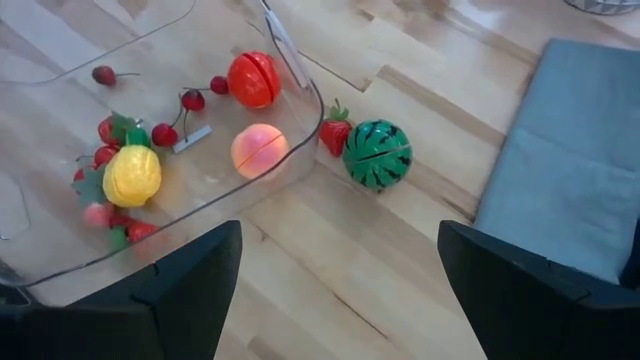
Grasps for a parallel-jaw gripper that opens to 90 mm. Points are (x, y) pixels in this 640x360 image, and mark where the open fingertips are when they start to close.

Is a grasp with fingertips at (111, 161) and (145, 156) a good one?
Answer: No

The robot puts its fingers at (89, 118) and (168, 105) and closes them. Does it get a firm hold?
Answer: No

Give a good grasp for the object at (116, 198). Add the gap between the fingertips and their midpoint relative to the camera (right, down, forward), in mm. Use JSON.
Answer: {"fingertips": [[87, 162], [170, 155]], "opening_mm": 86, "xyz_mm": [-191, -20, 326]}

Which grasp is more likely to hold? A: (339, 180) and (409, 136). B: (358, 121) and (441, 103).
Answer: A

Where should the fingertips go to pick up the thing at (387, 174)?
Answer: [[333, 144], [419, 172]]

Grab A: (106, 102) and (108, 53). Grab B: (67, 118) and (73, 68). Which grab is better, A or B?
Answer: A

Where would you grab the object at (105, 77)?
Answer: [[86, 69], [129, 84]]

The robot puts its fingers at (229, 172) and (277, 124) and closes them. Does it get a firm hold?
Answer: Yes

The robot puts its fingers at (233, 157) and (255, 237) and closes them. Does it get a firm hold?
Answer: No

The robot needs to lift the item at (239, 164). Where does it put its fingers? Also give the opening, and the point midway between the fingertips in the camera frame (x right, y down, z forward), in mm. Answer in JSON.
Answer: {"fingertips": [[232, 179], [294, 135]], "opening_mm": 73, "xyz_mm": [-54, -21, 318]}

